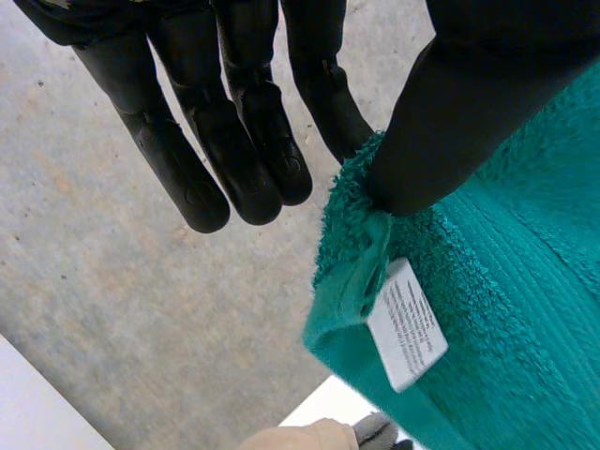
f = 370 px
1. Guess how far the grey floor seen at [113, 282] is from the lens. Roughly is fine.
Somewhere near 25 inches.
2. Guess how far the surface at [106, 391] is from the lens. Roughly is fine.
Somewhere near 25 inches.
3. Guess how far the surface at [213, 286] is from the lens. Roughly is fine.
Somewhere near 27 inches.
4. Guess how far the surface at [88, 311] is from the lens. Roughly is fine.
Somewhere near 25 inches.
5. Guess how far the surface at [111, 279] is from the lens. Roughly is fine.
Somewhere near 25 inches.
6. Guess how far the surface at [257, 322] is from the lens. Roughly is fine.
Somewhere near 28 inches.
